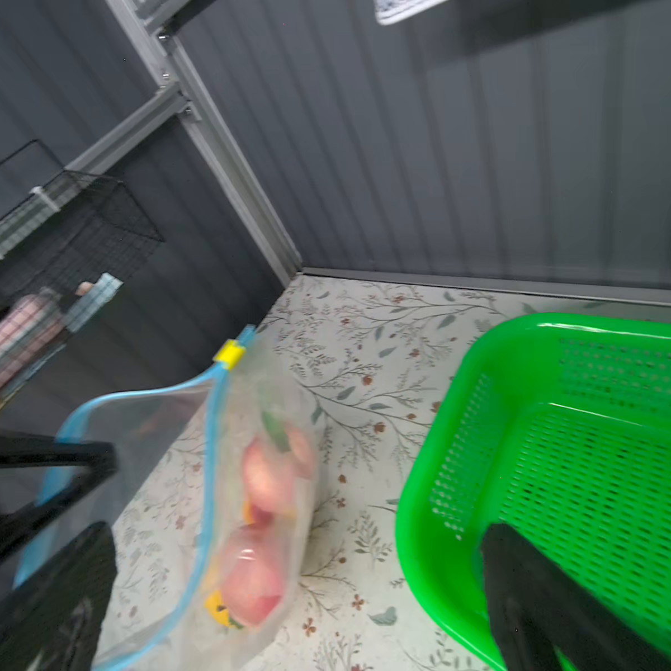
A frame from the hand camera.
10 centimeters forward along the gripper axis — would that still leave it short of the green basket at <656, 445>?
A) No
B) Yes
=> B
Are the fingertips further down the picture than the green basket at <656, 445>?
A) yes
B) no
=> A
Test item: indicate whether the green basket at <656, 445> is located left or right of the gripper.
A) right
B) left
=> A
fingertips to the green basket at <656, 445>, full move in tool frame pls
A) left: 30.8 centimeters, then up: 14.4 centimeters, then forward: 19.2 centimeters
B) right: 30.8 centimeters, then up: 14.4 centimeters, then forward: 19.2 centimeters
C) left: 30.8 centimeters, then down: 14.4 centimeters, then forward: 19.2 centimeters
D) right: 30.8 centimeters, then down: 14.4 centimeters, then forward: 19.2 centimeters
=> D
